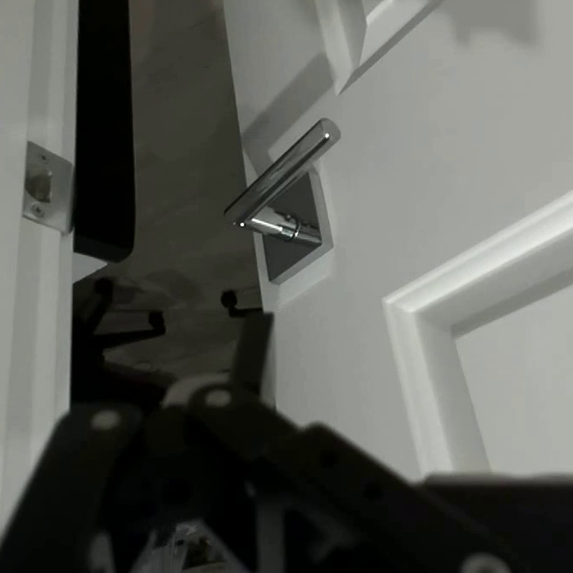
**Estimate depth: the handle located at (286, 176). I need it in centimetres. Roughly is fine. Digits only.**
43

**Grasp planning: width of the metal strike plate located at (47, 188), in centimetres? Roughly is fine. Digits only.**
3

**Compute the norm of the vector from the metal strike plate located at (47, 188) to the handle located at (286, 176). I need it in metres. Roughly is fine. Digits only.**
0.15

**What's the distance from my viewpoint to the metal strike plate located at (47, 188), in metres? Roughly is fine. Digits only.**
0.40

